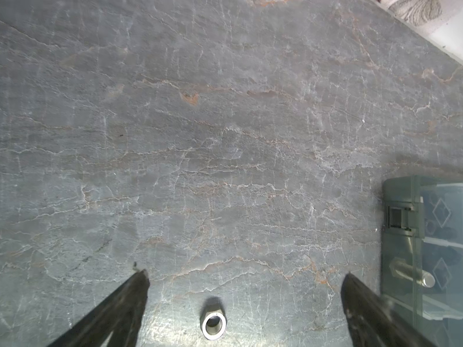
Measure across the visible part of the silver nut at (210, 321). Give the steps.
True size: about 2.6 cm
Edges: (200, 322), (226, 321)
Size in the image = sqrt((226 - 200)^2 + (322 - 321)^2) = 26 px
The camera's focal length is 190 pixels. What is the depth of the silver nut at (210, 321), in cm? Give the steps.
Distance from the camera = focal length * true size / size in the image = 190 * 2.6 / 26 = 19.0 cm
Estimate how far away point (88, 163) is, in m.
0.183
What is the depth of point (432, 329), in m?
0.242
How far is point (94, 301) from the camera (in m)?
0.174
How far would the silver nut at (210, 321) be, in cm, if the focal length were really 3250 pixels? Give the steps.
Distance from the camera = focal length * true size / size in the image = 3250 * 2.6 / 26 = 325.0 cm
